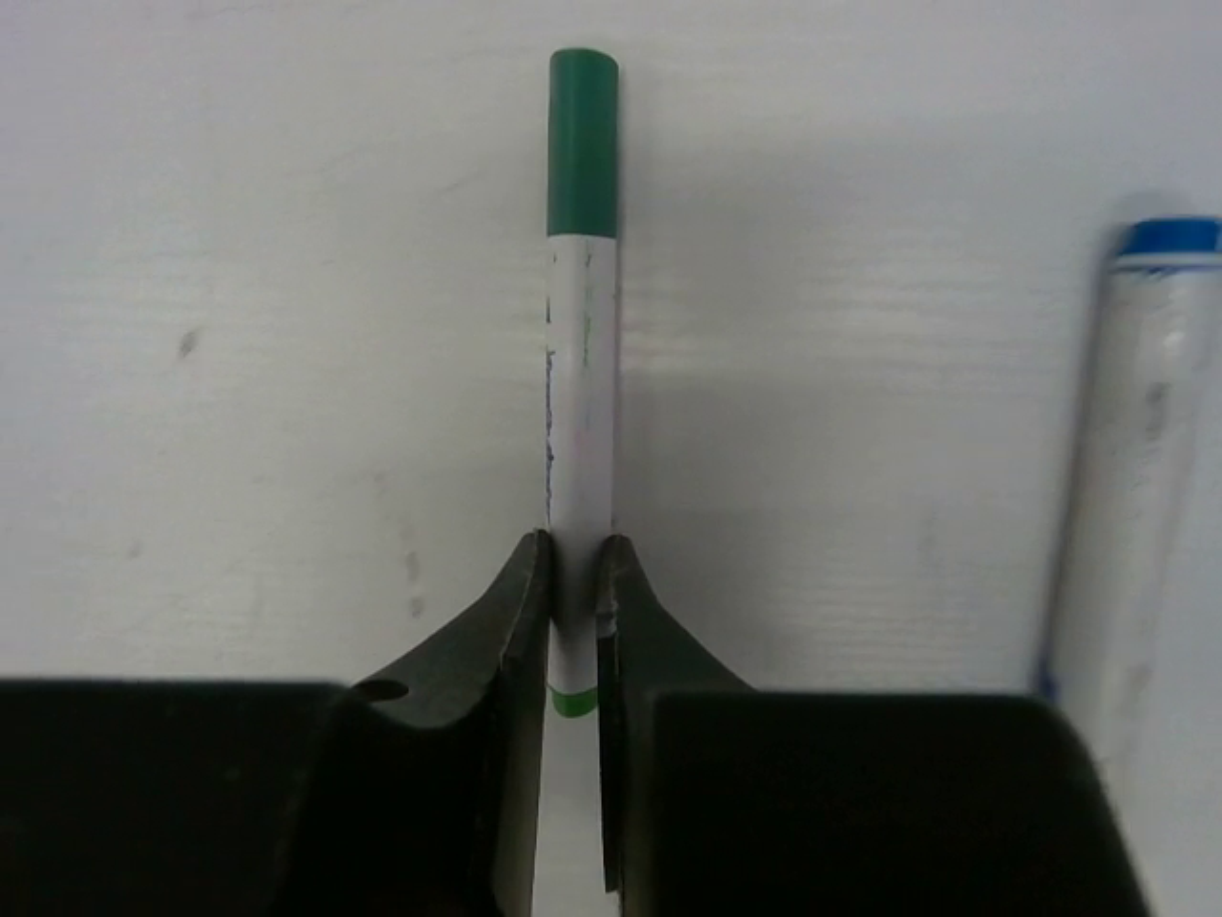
How long is it, the green cap at (583,113), in mm?
about 32mm

What does the green cap at (583,113) measure across, in mm?
about 12mm

